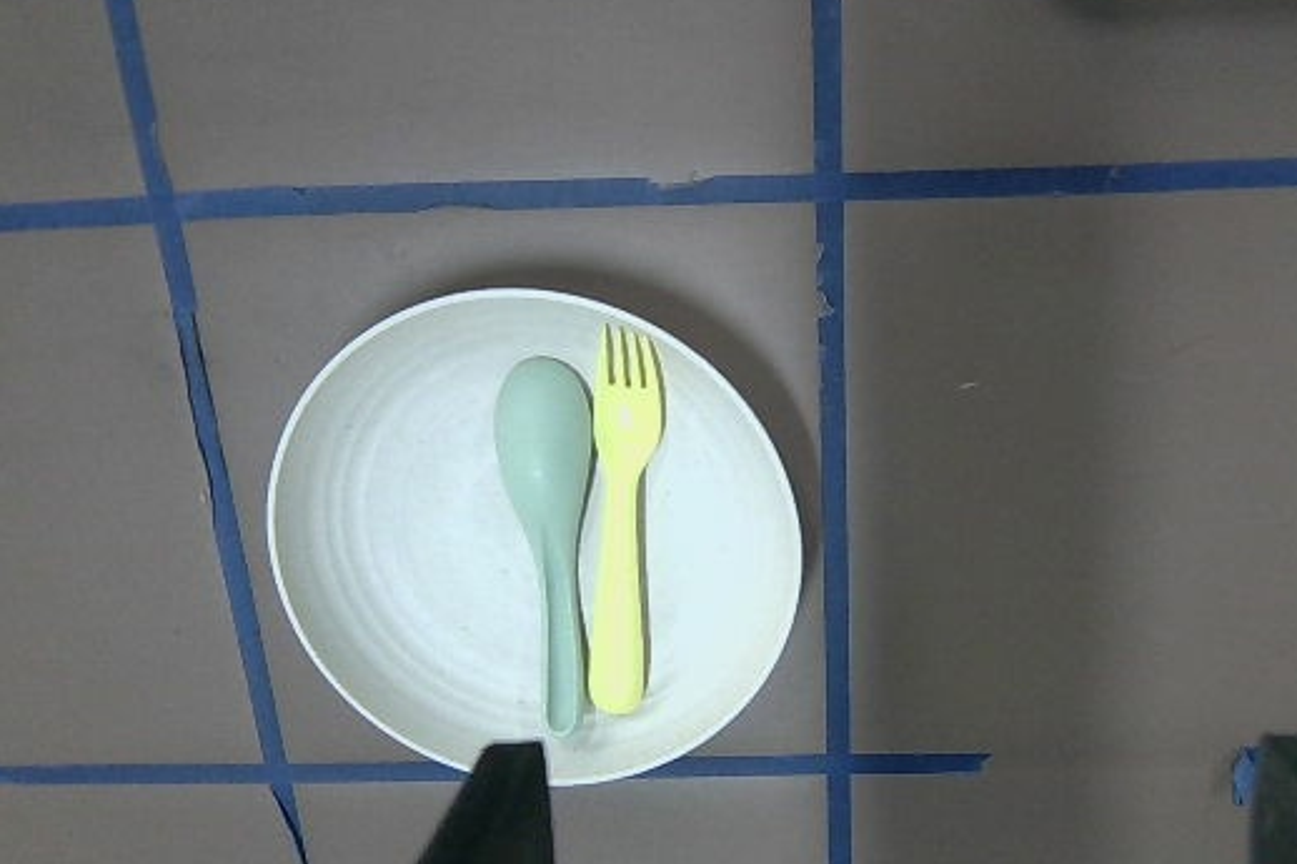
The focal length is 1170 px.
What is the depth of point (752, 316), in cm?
43.3
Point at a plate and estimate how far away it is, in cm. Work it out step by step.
Pixel: (401, 559)
Opposite edges: (268, 491), (799, 577)
Apparent size = sqrt((799 - 268)**2 + (577 - 491)**2) = 538 px
True size ~ 19.8 cm
Depth = focal length * true size / apparent size = 1170 * 19.8 / 538 = 43.1 cm
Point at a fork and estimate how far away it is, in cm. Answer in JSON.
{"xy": [629, 406], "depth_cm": 43.2}
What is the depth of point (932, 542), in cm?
46.1
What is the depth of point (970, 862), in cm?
50.9
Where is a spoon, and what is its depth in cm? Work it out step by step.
Pixel: (539, 414)
Opposite edges: (538, 358), (563, 735)
Apparent size = sqrt((563 - 538)**2 + (735 - 358)**2) = 378 px
True size ~ 15.2 cm
Depth = focal length * true size / apparent size = 1170 * 15.2 / 378 = 47.0 cm
